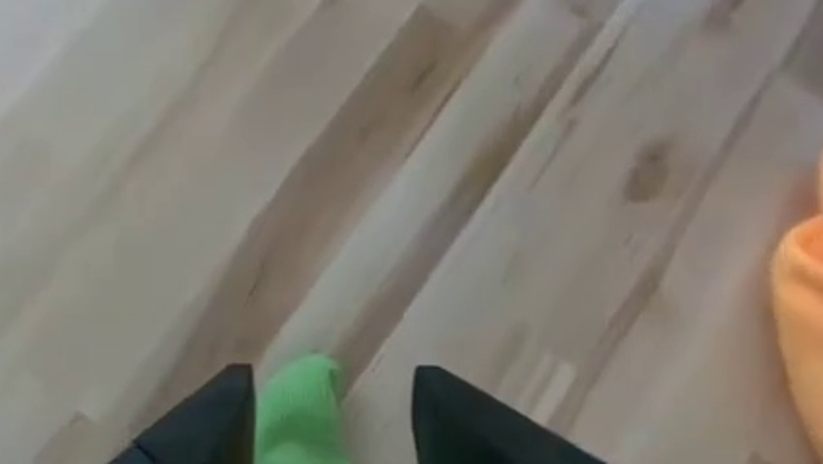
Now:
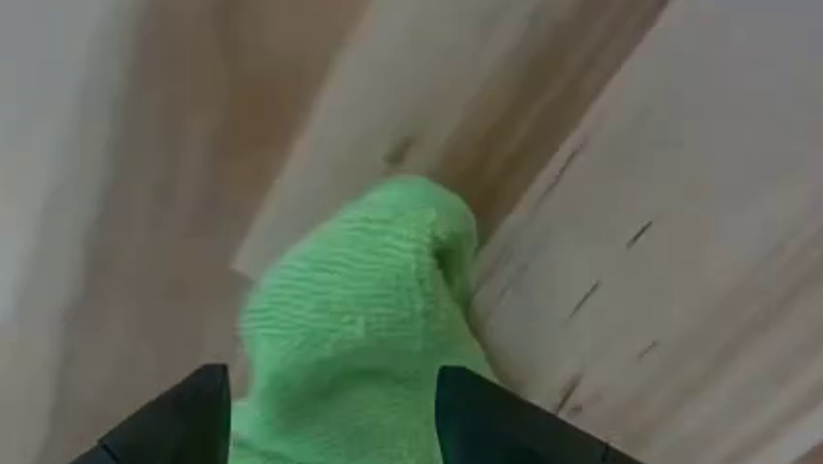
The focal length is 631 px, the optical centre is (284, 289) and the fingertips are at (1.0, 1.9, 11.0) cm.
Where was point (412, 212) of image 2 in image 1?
[319, 370]
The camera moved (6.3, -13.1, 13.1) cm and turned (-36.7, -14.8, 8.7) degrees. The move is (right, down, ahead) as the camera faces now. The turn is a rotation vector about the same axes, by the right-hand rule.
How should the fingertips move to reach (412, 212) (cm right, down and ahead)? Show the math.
Same point in image 1: (319, 370)
Lens distortion: small
Corrected for the turn = (319, 370) rotated by (36.7, 14.8, -8.7) degrees = (491, -99)
Disparity in y = -99 - 212 = -311 px
Pixels from centre = -99 - 289 = -388 px
Depth = (focal length · move down - pixels from centre · move ahead) / disparity = (631 · (-13.1) - (-388) · 13.1) / (-311) = (-8266.1 - (-5082.8)) / (-311) = -3183.3 / (-311) = 10.2 cm
Right of the camera = (x - centre x) · depth / focal length = (412 - 284) · 10.2 / 631 = 2.1 cm
Down from the camera = (y - centre y) · depth / focal length = (212 - 289) · 10.2 / 631 = -1.2 cm
Offset = (right, down, depth) - fingertips = (2.1, -1.2, 10.2) - (1.0, 1.9, 11.0) = (1.1, -3.1, -0.8) cm
Would closing now pinch that exact spot? no
